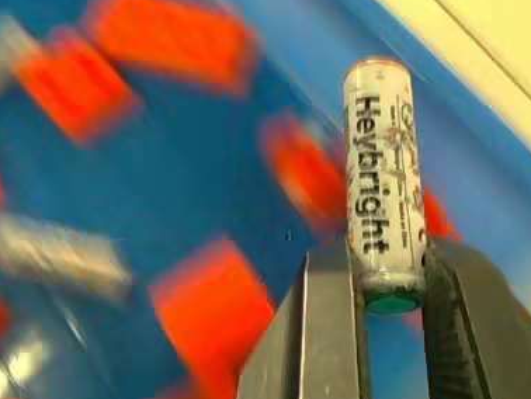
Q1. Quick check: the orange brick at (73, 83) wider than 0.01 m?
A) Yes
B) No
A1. A) Yes

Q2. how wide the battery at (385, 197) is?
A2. 0.013 m

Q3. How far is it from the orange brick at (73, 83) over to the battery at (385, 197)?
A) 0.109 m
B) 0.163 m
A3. B) 0.163 m

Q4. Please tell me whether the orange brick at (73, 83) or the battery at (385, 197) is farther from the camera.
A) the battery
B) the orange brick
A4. B) the orange brick

